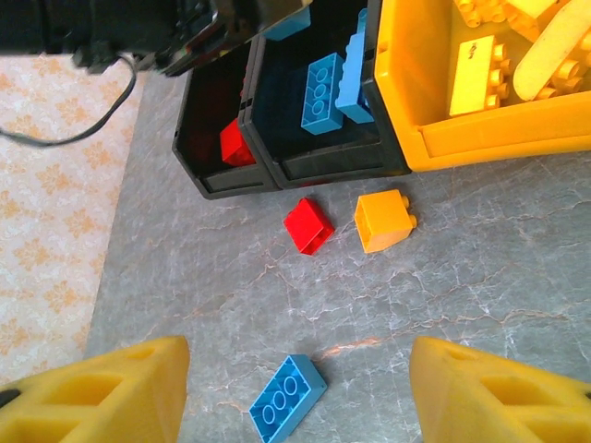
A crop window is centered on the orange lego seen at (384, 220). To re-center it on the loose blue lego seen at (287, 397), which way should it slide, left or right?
left
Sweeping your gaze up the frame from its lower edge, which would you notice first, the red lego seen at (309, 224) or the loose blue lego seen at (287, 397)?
the loose blue lego
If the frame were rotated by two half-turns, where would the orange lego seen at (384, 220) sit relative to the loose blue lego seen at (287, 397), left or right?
right
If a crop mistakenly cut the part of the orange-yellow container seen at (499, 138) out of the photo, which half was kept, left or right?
left
